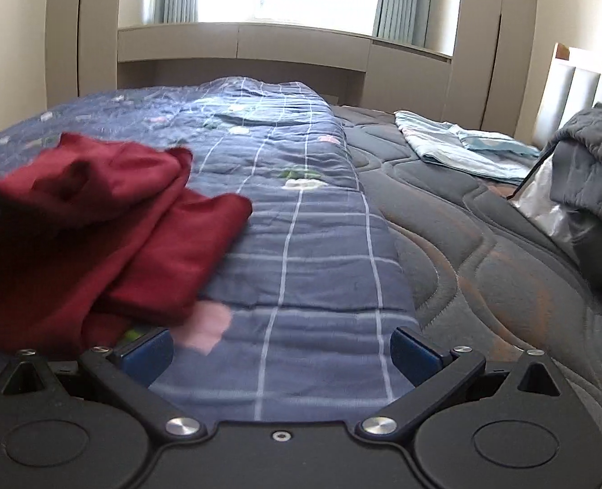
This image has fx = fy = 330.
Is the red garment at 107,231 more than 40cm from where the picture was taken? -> No.
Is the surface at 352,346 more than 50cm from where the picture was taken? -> No.
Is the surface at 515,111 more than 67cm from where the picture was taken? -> Yes.
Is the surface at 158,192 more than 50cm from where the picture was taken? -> No.
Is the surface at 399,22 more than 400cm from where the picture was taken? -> No.
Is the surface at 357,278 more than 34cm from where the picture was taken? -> No.
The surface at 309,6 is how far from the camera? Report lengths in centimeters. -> 181.3cm.
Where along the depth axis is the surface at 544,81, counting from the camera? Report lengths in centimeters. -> 135.1cm.
